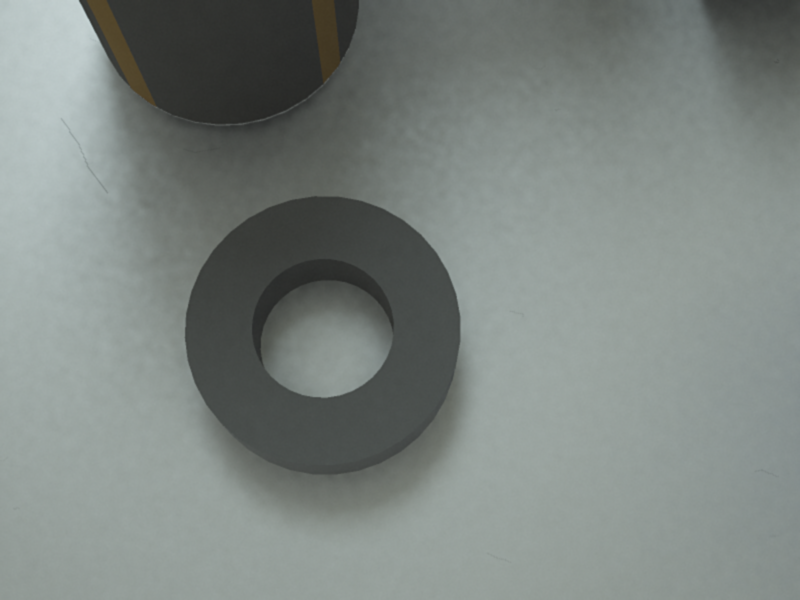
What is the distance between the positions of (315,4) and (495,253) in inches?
2.97

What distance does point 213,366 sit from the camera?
11.28 inches

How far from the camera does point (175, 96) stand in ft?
0.991

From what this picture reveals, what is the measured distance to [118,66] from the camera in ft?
1.009

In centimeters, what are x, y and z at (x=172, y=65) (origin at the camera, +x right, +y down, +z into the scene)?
(-5.0, -5.2, 28.3)

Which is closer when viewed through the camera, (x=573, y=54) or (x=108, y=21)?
(x=108, y=21)

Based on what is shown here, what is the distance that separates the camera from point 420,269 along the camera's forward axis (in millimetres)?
292

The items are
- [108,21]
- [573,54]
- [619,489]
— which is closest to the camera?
[108,21]

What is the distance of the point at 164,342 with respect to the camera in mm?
307

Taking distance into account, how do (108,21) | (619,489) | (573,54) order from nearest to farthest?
(108,21), (619,489), (573,54)

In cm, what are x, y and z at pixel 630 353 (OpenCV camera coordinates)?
(5.5, 1.3, 30.7)

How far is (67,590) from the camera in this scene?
29.3 centimetres

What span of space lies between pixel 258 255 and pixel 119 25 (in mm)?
59

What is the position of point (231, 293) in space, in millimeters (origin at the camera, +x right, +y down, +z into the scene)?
(-38, -1, 291)

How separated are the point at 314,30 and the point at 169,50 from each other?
3.4 centimetres

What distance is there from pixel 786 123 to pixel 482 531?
0.417 feet

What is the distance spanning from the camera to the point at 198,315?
28.9 cm

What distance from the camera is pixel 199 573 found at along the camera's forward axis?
294mm

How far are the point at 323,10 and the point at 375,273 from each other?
60 millimetres

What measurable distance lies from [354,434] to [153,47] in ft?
0.311

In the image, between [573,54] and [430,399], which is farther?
[573,54]

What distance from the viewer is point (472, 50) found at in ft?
1.068
